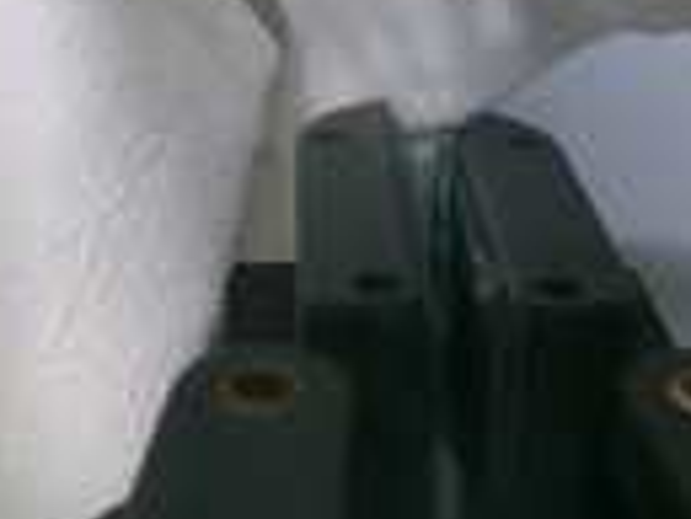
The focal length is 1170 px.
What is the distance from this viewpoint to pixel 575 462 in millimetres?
80

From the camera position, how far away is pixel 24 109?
0.295 ft

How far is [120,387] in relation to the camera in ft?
0.272

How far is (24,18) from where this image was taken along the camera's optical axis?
9.1cm

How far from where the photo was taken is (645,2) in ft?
0.298

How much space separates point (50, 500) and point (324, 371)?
0.023 meters

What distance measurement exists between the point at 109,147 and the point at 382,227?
22 mm

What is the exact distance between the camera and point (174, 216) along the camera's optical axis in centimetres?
9.0

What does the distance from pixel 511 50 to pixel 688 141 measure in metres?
0.049

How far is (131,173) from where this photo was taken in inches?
3.52

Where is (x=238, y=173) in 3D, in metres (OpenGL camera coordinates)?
(-0.009, 0.007, -0.096)

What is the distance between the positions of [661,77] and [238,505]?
10.5cm

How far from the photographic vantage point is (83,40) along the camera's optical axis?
0.091 meters

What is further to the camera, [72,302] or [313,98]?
[313,98]

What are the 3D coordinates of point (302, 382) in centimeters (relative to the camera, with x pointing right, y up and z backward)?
(-0.3, -0.7, -7.2)

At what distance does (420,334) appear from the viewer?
0.079m

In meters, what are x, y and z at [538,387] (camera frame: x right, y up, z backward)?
(0.013, -0.008, -0.079)

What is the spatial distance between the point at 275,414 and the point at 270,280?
21 millimetres

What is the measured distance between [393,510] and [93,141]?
35 millimetres
